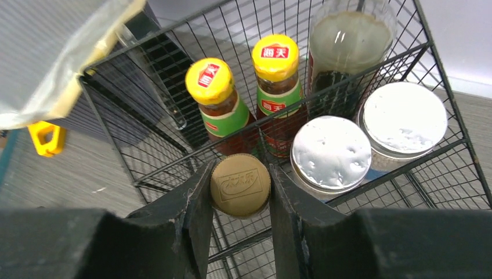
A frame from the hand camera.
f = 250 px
the silver foil lid at <405, 117> depth estimate (millimeters): 180
camera-to-small tan cap at <239, 181> distance (millimeters): 115
the small tan cap at <239, 181> width estimate (millimeters): 27
the silver-lidded jar at <330, 152> z distance from camera (millimeters): 183
the shiny lid at <209, 81> - width (millimeters): 32
the shiny lid at <209, 81> camera range (millimeters): 171
direct distance the silver-lidded jar at <330, 152>–the small tan cap at <239, 181> (millimeters): 94
estimated 3D distance, the silver foil lid at <405, 117> to the shiny lid at <209, 81> (millimeters): 143
